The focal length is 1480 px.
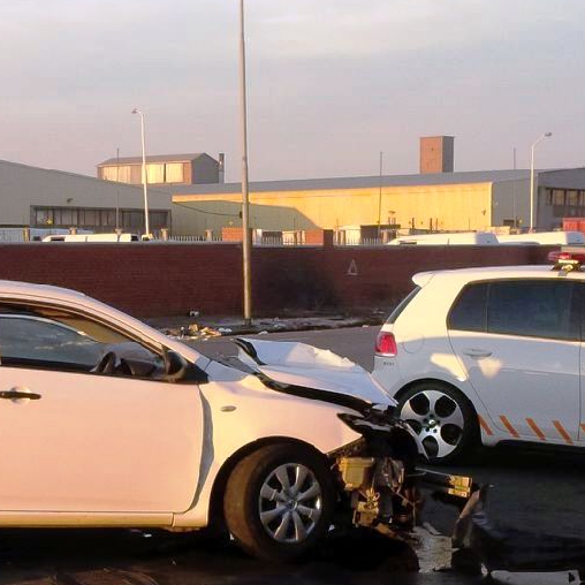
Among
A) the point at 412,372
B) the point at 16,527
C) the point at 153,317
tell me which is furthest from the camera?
the point at 153,317

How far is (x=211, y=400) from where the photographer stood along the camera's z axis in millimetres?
8342

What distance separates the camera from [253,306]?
4046 centimetres

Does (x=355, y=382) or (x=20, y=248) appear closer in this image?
(x=355, y=382)

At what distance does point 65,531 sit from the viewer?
9.27 meters

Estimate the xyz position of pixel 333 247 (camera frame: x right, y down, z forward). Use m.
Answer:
(1.16, -1.30, 43.37)

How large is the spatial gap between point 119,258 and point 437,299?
81.5 feet

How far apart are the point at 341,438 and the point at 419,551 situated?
4.00 feet

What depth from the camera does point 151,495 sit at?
323 inches

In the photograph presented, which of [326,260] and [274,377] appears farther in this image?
[326,260]

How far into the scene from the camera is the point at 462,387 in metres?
12.2

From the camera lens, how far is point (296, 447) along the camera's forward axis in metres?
8.39

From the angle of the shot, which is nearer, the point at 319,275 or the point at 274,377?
the point at 274,377

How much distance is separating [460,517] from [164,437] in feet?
6.29

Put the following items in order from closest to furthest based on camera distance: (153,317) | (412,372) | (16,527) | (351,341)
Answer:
1. (16,527)
2. (412,372)
3. (351,341)
4. (153,317)

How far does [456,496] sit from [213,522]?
1.64 m

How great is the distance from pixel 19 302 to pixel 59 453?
916 mm

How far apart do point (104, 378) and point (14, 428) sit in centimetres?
59

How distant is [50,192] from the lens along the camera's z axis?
78.5 meters

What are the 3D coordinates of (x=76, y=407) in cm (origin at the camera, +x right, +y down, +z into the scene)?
(-119, 63, 808)

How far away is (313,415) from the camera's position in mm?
8442

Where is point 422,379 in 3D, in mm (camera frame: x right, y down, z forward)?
(1069, 726, 12412)

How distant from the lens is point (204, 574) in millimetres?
8236
